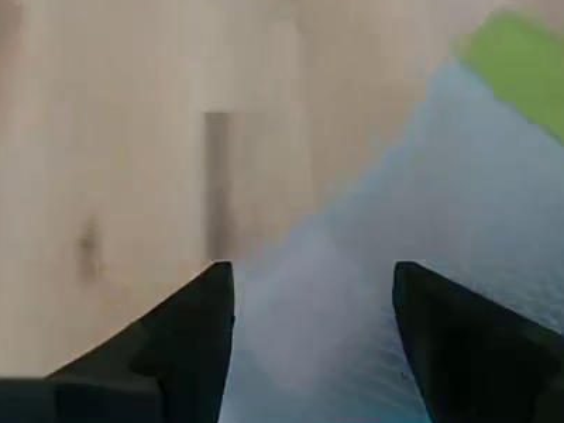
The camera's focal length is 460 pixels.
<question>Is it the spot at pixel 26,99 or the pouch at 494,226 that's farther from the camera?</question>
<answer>the spot at pixel 26,99</answer>
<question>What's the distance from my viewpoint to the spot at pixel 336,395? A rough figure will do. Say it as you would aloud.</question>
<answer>seven inches</answer>
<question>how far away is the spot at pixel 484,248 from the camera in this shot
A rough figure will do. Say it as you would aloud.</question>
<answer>seven inches</answer>
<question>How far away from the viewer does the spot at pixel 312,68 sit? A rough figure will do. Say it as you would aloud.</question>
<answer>eight inches</answer>
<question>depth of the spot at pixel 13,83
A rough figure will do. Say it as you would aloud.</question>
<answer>eight inches</answer>
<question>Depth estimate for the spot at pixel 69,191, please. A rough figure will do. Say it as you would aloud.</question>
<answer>eight inches</answer>
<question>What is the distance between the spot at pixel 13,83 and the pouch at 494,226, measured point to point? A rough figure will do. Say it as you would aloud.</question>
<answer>nine inches</answer>
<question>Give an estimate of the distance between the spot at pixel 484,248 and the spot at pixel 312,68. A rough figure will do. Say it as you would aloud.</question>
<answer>four inches</answer>
